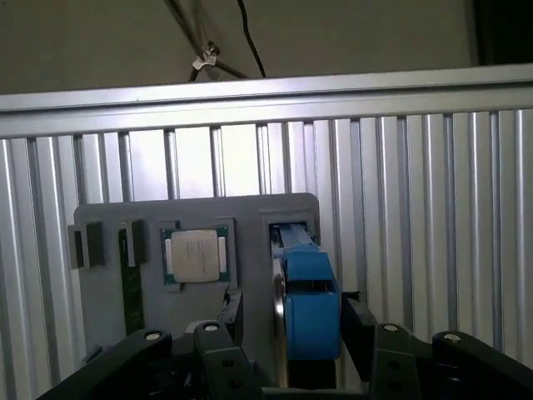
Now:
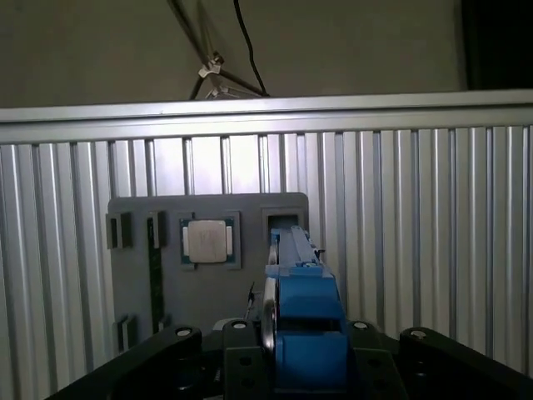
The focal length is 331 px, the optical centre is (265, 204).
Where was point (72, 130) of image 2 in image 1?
[30, 123]
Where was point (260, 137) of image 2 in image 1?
[258, 127]
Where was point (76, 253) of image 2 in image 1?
[38, 273]
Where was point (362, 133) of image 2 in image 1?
[383, 119]
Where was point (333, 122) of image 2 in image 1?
[346, 107]
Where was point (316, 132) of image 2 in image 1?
[327, 120]
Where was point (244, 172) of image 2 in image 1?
[240, 171]
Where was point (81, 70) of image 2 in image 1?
[70, 67]
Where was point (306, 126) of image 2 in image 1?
[315, 112]
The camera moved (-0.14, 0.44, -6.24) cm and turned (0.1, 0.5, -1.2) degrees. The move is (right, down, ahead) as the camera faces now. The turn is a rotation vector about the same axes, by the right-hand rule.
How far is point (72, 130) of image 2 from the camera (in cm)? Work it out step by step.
Same point in image 1: (30, 123)
Lens distortion: small
With the camera's turn undone = (30, 123) rotated by (-0.1, -0.5, 1.2) degrees = (27, 118)
Parallax in x = 27 - 72 = -45 px
Pixels from centre = 27 - 265 = -238 px
Depth = (focal length · move right - pixels from centre · move ahead) / parallax = (331 · (-0.14) - (-238) · (-6.24)) / (-45) = (-46.34 - 1485.12) / (-45) = -1531.46 / (-45) = 34.0 cm
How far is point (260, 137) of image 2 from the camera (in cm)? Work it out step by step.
Same point in image 1: (258, 127)
Lens distortion: small
With the camera's turn undone = (258, 127) rotated by (-0.1, -0.5, 1.2) degrees = (257, 127)
Parallax in y = 127 - 137 = -10 px
Pixels from centre = 127 - 204 = -77 px
Depth = (focal length · move down - pixels from centre · move ahead) / parallax = (331 · 0.44 - (-77) · (-6.24)) / (-10) = (145.64 - 480.48) / (-10) = -334.84 / (-10) = 33.5 cm
